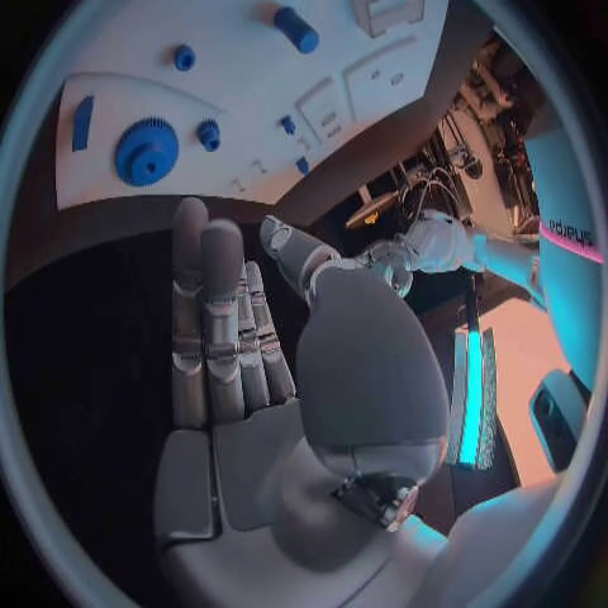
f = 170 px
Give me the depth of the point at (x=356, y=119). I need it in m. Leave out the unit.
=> 0.215
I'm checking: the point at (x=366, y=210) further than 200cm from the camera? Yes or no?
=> no
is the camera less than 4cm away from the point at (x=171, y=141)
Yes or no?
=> no
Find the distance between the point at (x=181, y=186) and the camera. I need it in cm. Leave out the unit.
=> 16.8
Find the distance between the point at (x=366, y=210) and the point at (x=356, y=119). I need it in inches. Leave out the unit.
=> 55.0
